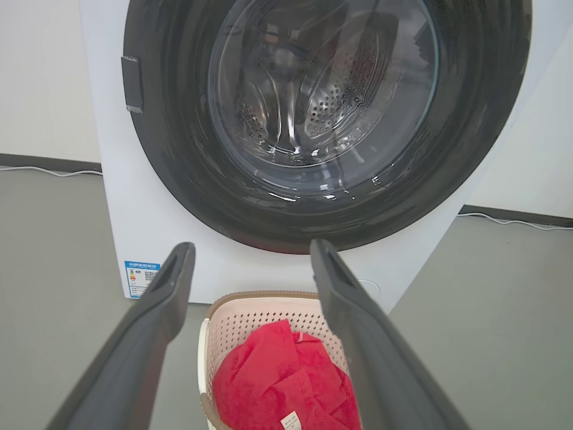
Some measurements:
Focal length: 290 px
### The basket seen at <240, 316> and the point at <511, 146>: distance (mm)?
1014 mm

### How far does the basket seen at <240, 316> lie from the point of view of this shot (mm)?
538 mm

### Is the gap between the camera and the point at <176, 190> smaller than 300 mm? Return a boolean.
false

### Give me the range from the camera to the point at <2, 283>. Measure in mm.
592 mm

### Camera distance of the point at <511, 146> (mm)?
988 mm

### The point at <227, 89> vs the point at <4, 31>, which is nearer the lens?
the point at <227, 89>

### Distance of the point at <250, 183> from the lens (mm)?
456 mm

